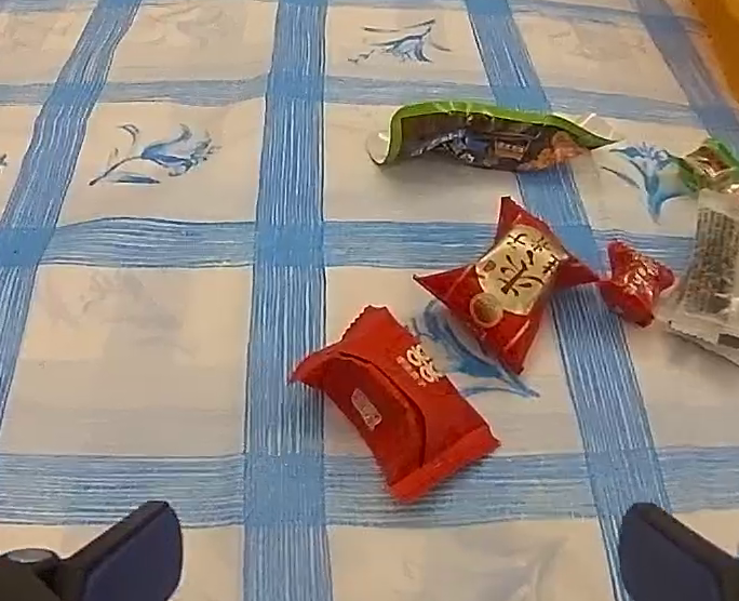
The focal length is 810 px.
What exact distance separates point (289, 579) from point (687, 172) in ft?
0.902

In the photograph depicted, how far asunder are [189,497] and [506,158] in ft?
0.683

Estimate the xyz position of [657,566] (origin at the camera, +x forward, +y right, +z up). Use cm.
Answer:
(11.8, 4.6, -4.3)

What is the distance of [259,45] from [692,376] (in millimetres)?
291

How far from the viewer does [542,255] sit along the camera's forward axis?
298 millimetres

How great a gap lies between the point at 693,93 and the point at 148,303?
33.4cm

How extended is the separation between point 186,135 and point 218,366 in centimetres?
14.1

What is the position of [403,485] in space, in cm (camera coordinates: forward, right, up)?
(25.3, 1.1, -5.9)

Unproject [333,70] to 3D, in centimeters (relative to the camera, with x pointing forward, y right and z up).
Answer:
(42.4, -2.0, 12.4)

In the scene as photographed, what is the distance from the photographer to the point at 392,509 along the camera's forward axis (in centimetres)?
25.8

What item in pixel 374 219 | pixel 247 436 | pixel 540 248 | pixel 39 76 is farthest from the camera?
pixel 39 76

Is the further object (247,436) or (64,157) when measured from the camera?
(64,157)

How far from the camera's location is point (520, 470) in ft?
0.885

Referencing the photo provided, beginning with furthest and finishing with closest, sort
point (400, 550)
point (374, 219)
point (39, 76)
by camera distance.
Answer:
point (39, 76) > point (374, 219) > point (400, 550)

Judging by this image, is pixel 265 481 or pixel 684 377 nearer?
pixel 265 481

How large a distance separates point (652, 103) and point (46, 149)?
326mm

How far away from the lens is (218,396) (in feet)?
0.925

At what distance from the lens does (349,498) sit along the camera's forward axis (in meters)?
0.259

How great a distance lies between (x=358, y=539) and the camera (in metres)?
0.249

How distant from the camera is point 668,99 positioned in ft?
1.424

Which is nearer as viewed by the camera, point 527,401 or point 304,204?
point 527,401

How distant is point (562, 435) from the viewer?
28.1 cm

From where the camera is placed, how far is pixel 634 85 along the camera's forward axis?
0.440 metres
